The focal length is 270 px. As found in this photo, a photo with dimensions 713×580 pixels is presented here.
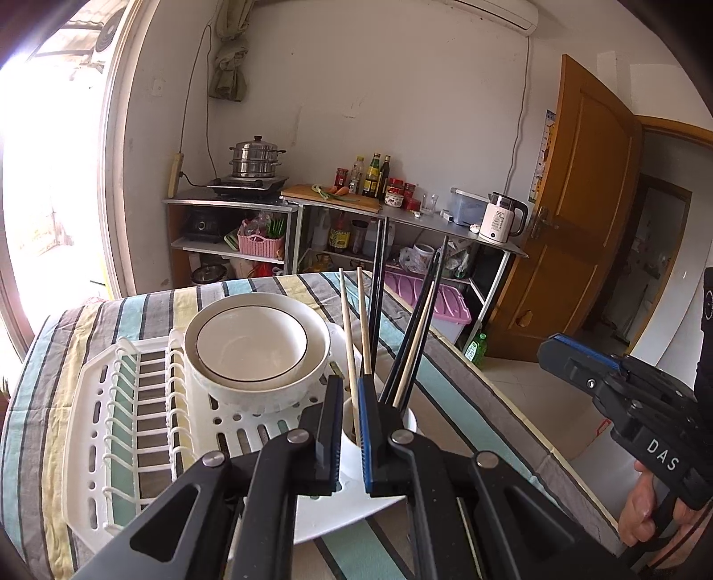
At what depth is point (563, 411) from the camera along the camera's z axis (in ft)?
4.188

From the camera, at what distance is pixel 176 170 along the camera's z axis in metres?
1.021

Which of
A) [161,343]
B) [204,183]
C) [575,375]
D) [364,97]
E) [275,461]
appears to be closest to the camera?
[275,461]

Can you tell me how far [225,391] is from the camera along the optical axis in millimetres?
209

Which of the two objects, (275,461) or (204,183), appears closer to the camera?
(275,461)

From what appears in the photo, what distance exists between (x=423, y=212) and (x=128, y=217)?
149.3 cm

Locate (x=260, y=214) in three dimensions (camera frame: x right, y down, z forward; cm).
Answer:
(-44.3, -46.7, 119.8)

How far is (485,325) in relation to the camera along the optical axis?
149.2cm

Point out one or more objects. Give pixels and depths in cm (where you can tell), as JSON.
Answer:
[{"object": "white dish rack", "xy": [89, 428]}, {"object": "striped cloth", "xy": [446, 384], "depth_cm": 37.1}, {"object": "white utensil holder", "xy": [412, 420], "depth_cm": 22.6}]

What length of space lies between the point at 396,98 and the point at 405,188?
560 mm

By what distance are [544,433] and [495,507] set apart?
162.6cm

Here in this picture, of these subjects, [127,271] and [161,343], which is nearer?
[161,343]

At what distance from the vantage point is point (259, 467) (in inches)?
2.51

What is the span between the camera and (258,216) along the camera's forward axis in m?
1.222

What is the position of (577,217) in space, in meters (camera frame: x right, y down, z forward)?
(1.250, -0.525, 1.072)

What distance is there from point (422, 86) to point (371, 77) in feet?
0.959

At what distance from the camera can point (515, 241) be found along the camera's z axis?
4.015 ft

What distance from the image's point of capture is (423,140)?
1.299 metres
